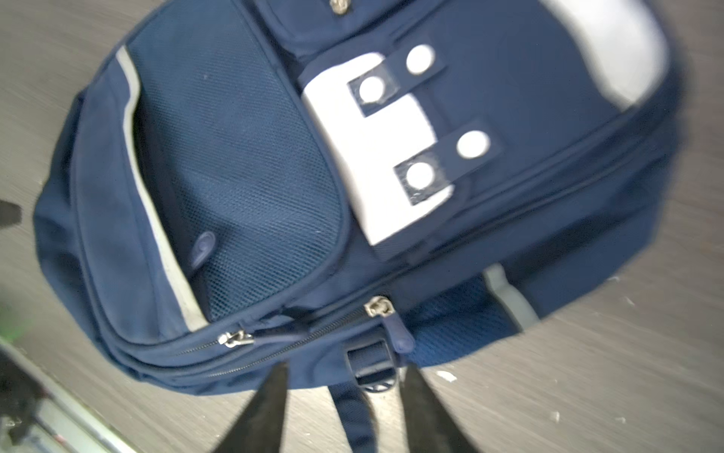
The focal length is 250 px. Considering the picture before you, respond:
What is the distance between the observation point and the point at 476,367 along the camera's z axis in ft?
0.673

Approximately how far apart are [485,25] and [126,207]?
243 millimetres

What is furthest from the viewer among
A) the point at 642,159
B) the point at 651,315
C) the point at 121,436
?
the point at 121,436

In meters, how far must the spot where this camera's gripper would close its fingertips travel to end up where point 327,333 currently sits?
0.049

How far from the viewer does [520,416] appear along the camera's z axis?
19.6 cm

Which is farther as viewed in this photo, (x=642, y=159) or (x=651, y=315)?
(x=651, y=315)

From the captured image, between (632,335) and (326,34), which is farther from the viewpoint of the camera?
(632,335)

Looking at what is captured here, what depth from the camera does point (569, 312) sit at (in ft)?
0.639

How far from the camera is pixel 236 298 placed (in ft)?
0.444

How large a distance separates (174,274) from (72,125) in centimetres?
19.4

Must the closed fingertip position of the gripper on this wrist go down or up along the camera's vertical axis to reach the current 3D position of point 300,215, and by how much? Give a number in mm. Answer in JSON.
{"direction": "up", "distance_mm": 56}

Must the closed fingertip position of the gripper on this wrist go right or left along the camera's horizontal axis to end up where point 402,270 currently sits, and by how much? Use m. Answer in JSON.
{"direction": "right", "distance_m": 0.030}

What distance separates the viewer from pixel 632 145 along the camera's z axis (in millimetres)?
131

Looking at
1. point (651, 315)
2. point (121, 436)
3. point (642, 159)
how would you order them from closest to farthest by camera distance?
point (642, 159), point (651, 315), point (121, 436)

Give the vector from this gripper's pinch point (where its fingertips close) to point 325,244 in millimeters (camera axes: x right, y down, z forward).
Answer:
(-11, -42, 37)

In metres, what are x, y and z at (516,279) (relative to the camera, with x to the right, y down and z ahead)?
(0.099, 0.029, 0.151)

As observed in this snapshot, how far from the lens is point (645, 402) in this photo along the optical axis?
18.2 centimetres

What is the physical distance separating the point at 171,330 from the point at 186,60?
0.549 feet

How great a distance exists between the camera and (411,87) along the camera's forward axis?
0.142 meters

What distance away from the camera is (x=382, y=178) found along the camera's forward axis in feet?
0.457

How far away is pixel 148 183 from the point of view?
0.547 feet

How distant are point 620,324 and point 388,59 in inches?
9.52

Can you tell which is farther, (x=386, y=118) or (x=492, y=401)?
(x=492, y=401)

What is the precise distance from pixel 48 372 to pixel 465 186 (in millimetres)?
488

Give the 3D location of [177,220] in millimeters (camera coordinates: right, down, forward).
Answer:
(-105, -4, 155)

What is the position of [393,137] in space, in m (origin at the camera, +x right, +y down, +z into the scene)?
(0.024, -0.046, 0.141)

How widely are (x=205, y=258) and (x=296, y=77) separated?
11.5 centimetres
